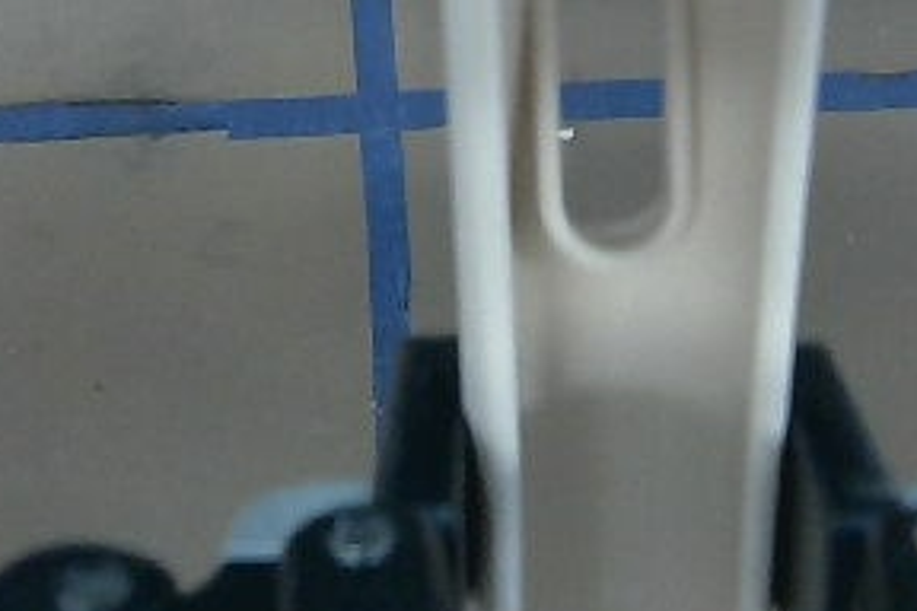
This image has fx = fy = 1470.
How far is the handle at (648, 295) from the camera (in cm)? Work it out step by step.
Real span ≈ 3.3 cm
Opposite edges: (460, 295), (794, 295)
Span in pixels = 794 - 460 = 334 px
Distance = focal length × real span / span in pixels = 1470 × 3.3 / 334 = 14.5 cm
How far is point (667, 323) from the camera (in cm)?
15.7
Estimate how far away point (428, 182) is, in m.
0.364
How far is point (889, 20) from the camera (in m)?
0.367
